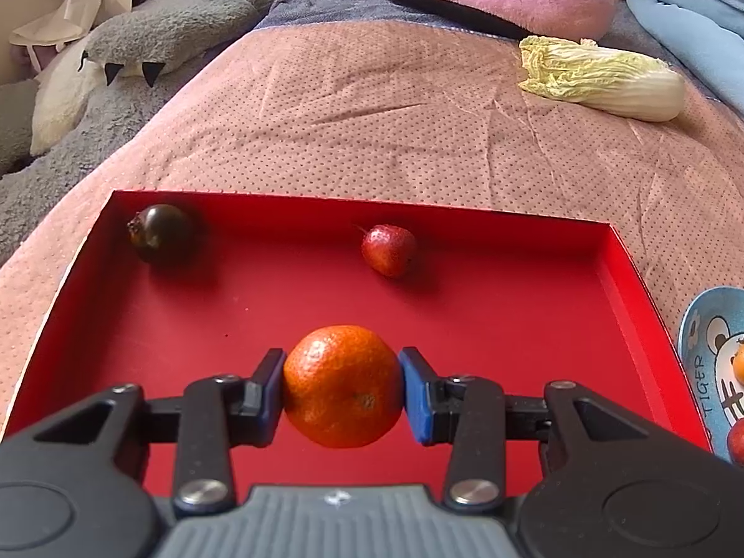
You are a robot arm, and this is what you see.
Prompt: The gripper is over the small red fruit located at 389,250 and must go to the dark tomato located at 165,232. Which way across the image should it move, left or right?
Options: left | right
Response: left

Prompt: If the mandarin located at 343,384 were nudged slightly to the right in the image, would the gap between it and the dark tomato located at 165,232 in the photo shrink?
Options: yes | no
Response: no

